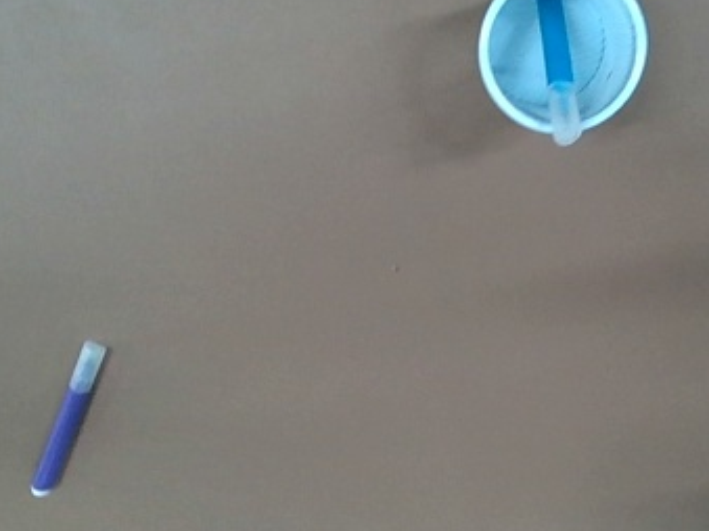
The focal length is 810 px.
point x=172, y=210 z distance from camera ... 57.9 centimeters
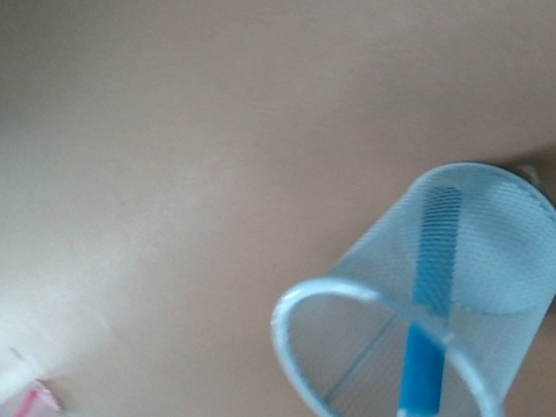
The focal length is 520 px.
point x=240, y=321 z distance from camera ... 42.2 centimeters
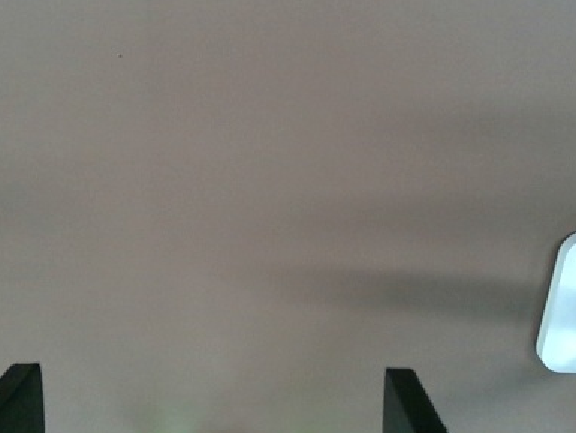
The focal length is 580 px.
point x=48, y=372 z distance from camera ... 66.5 centimeters
